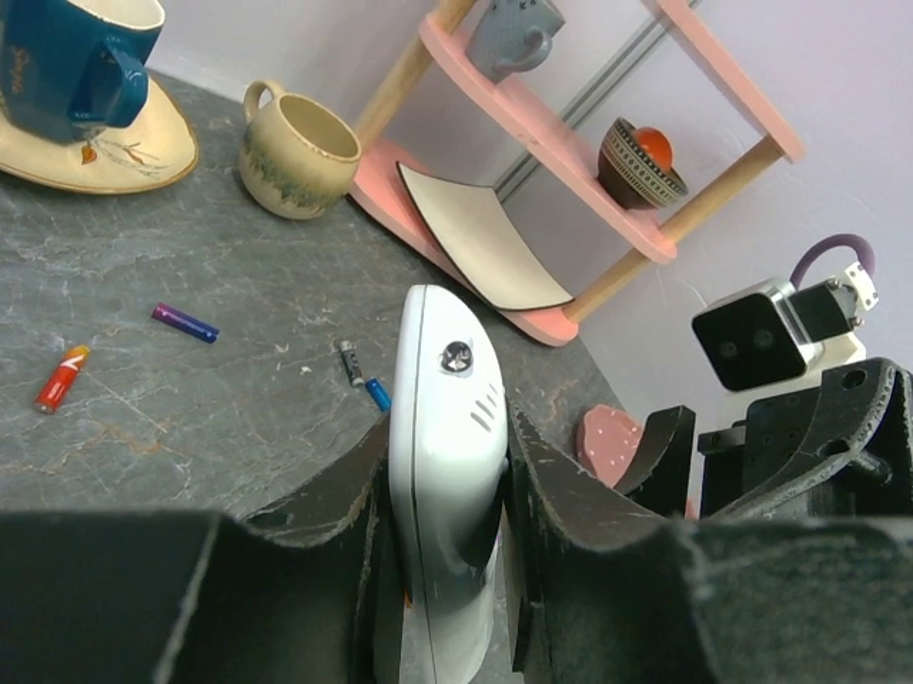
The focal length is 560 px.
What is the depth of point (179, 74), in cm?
56.8
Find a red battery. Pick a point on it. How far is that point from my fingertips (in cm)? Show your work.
Where the fingertips would meet: at (456, 416), depth ~ 14.9 cm
Red battery: at (52, 395), depth ~ 29.2 cm
Ahead = object depth - fingertip depth = 29.2 - 14.9 = 14.3 cm
Right of the fingertips ~ -21.6 cm
Down from the fingertips ~ 0.8 cm
Total distance = sqrt(ahead**2 + right**2 + down**2) = sqrt(14.3**2 + (-21.6)**2 + 0.8**2) = 25.9 cm
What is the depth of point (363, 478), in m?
0.09
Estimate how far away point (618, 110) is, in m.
0.86
